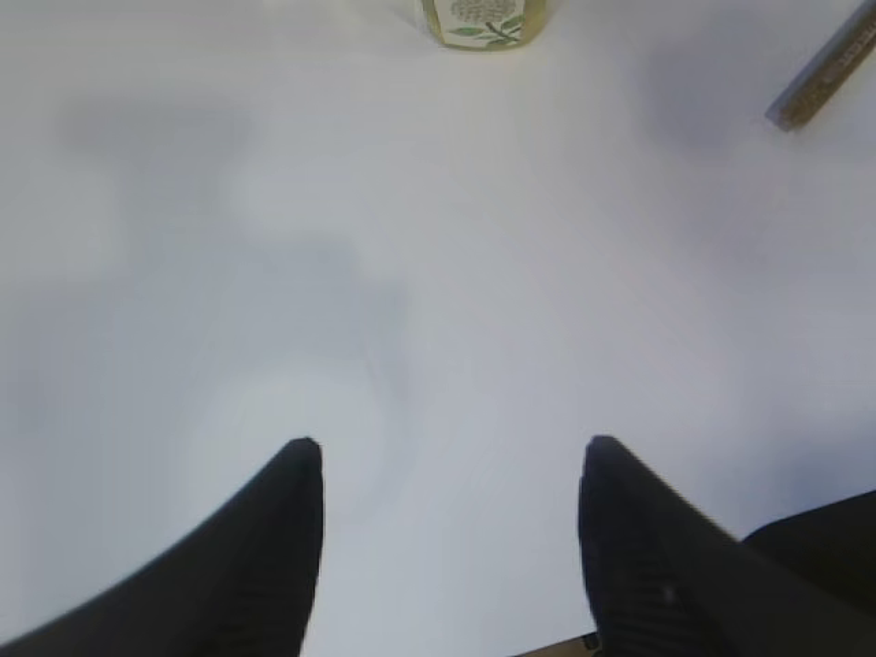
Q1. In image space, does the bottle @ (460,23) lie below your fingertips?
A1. No.

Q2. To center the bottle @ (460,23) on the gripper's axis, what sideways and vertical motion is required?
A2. Right 0.7 centimetres / up 8.2 centimetres.

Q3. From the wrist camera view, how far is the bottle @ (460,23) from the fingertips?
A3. Approx. 25.3 centimetres.

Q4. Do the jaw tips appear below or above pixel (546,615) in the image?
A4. Above.

